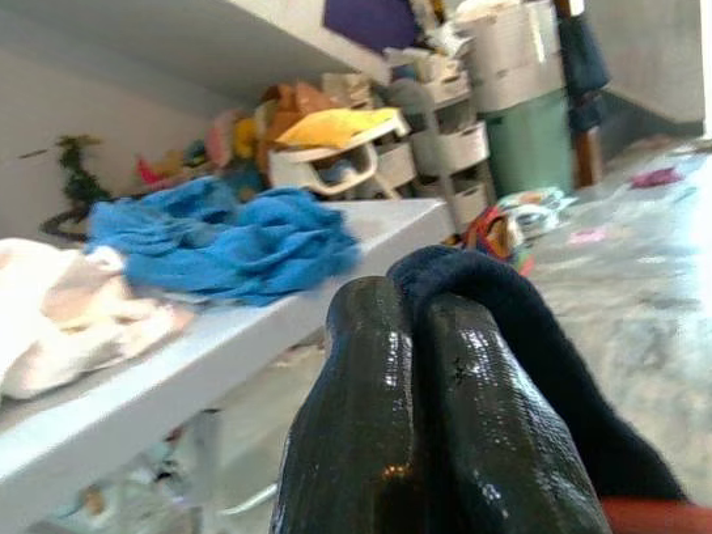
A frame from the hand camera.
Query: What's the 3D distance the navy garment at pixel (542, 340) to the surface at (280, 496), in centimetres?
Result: 5.9 centimetres
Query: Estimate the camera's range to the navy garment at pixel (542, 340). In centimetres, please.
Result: 9.9 centimetres
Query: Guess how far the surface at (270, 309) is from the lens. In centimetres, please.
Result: 48.8 centimetres
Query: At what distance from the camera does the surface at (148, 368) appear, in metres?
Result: 0.445 metres
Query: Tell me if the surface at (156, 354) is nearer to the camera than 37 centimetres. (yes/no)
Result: no
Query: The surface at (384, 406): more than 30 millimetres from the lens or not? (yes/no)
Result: yes
